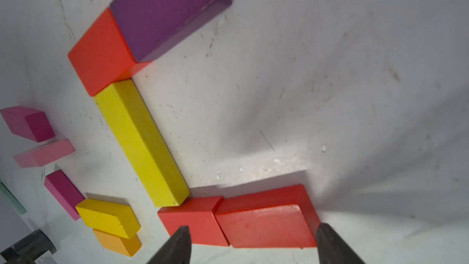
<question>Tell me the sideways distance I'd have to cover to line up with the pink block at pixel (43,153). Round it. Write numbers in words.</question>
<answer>Left: twenty-one centimetres</answer>
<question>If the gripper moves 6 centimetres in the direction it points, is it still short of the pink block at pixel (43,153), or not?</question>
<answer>Yes</answer>
